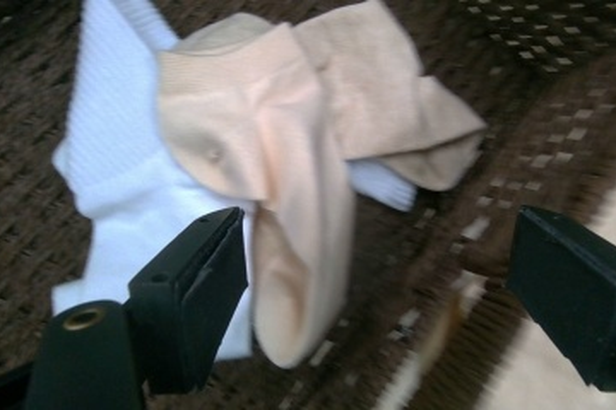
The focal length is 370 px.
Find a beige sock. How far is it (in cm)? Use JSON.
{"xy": [247, 135], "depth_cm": 16.8}
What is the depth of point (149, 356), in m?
0.07
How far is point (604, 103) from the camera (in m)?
0.15
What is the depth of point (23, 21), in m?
0.19
